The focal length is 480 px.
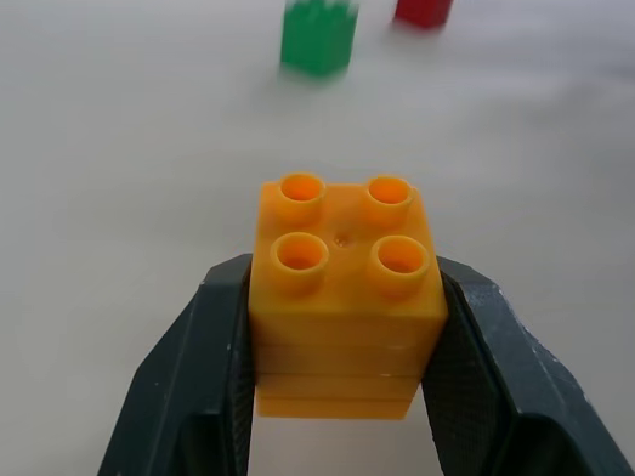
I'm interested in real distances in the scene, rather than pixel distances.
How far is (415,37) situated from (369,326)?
0.315 m

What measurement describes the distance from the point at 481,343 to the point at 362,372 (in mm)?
26

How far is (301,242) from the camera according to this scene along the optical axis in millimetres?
79

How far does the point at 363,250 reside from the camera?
0.084 m

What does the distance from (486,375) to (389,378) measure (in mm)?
27

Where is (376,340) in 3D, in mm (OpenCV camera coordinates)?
(10, 17, 80)

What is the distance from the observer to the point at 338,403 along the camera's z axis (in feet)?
0.305

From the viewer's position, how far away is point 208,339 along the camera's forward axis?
67 mm

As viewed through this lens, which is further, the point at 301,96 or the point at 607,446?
the point at 301,96

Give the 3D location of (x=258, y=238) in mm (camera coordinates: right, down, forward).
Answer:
(-10, 0, 84)

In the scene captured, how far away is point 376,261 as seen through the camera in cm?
7.6

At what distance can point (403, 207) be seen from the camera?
0.086 metres

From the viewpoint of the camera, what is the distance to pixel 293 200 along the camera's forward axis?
0.085m

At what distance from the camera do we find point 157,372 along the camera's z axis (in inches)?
2.49

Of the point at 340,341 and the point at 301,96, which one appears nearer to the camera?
the point at 340,341

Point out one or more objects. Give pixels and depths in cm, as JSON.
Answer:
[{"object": "orange-yellow brick", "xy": [344, 290], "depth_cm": 7.7}]

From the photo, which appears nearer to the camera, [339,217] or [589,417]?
[589,417]

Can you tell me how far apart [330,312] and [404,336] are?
0.54 inches
